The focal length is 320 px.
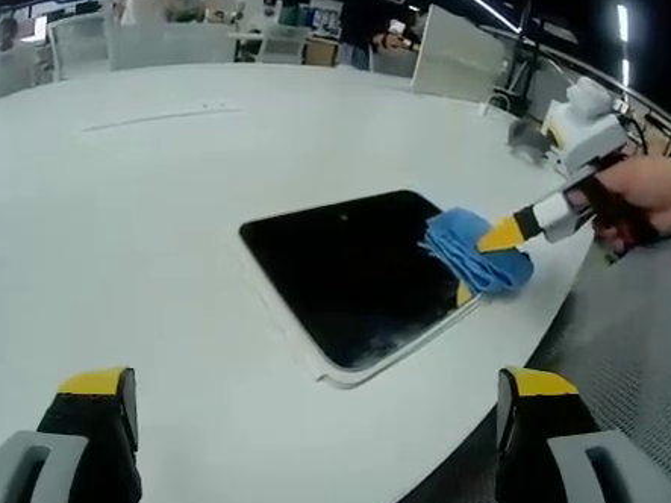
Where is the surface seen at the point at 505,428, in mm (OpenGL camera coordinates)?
(56, -57, -82)

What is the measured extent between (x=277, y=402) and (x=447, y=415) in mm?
110

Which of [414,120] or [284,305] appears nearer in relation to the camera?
[284,305]

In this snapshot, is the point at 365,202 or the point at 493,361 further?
the point at 365,202

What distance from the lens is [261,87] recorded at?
73.8cm

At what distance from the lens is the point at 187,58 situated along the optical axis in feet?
3.152

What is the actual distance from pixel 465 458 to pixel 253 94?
2.536 ft

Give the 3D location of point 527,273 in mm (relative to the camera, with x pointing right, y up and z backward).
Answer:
(192, -22, -278)

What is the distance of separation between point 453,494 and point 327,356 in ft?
0.403

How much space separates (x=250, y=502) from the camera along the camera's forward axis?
12.2 cm

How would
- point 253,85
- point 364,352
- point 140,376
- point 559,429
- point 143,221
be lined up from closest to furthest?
point 559,429 < point 140,376 < point 364,352 < point 143,221 < point 253,85

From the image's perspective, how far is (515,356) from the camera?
0.754 feet

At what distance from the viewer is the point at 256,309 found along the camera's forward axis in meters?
0.225

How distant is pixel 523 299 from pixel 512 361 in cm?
9.3

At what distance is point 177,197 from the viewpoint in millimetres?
321

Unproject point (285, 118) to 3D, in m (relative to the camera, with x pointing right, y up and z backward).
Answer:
(-0.095, 0.259, -0.585)

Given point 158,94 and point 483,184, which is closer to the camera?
point 483,184

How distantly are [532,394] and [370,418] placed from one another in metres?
0.114

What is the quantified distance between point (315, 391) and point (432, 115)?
2.849 ft

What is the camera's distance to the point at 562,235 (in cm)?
24.0

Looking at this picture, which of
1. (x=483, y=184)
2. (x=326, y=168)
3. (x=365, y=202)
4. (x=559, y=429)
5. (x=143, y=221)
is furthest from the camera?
(x=483, y=184)

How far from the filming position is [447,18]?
897mm

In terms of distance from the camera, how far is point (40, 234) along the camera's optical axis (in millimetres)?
228
